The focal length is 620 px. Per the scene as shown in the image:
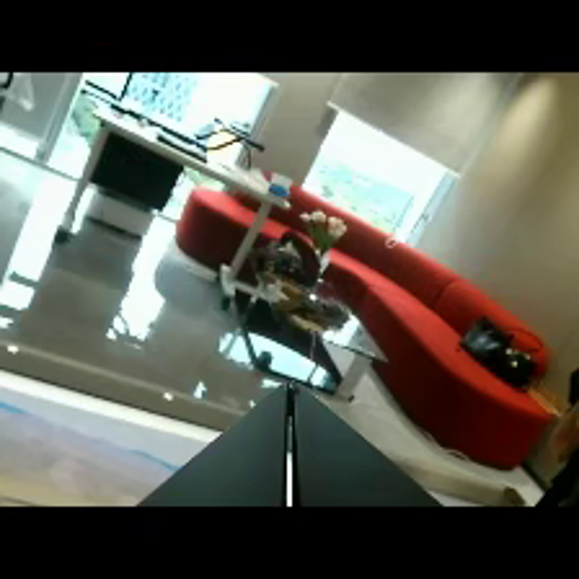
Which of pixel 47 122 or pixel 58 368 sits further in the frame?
pixel 47 122

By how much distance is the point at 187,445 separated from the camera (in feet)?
3.47

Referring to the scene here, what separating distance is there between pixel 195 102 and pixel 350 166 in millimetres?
920

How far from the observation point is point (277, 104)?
3355 mm

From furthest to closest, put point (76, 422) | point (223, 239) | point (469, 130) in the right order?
point (469, 130), point (223, 239), point (76, 422)

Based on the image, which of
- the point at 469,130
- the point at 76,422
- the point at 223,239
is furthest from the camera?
the point at 469,130

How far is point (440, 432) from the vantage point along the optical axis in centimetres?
200.4

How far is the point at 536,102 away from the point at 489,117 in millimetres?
303

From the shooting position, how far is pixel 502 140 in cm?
327.9

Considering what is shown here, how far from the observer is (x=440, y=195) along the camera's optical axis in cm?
355.8

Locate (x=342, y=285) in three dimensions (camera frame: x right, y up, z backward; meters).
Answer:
(0.349, 0.069, -2.976)

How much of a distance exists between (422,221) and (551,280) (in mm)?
1150

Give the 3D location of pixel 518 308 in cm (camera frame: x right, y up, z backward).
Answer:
(106.5, -3.8, -266.1)

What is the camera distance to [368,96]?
10.957ft

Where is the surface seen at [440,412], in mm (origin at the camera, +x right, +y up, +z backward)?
(552, -363, -2006)

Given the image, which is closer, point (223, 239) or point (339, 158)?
point (223, 239)

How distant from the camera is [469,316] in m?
2.81

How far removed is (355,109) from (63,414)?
2787 millimetres

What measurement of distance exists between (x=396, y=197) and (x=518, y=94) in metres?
0.83

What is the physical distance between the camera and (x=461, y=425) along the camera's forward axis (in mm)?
1972

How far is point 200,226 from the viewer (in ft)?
8.19

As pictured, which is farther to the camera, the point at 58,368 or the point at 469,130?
the point at 469,130

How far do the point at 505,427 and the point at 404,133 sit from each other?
196.2cm
